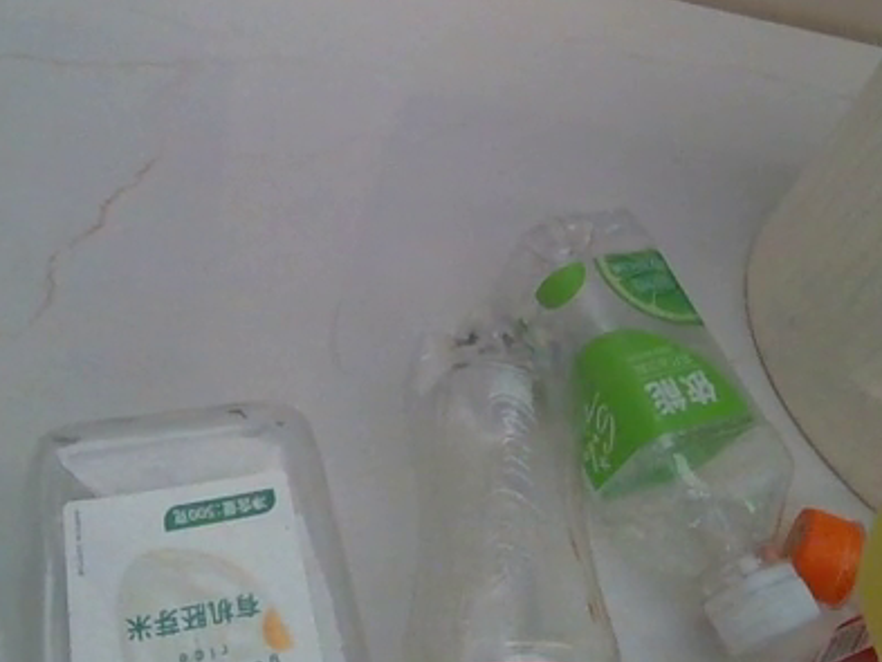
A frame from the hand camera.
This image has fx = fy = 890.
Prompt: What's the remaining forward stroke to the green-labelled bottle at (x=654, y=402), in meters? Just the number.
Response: 0.171

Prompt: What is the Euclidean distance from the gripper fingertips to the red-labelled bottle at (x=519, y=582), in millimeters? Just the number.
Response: 176

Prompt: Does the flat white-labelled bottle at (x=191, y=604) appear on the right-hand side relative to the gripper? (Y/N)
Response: N.

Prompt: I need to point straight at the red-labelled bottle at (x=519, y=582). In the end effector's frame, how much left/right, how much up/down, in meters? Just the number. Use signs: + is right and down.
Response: (0.030, 0.131)

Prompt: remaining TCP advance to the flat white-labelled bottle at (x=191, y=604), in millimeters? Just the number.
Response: 90

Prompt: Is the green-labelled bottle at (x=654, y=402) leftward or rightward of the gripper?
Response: right

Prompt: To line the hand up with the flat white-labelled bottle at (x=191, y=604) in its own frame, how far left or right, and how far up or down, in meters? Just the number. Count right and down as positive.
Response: (-0.057, 0.113)

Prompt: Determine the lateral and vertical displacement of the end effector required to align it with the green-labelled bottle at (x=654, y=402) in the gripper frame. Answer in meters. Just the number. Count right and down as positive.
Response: (0.080, 0.111)

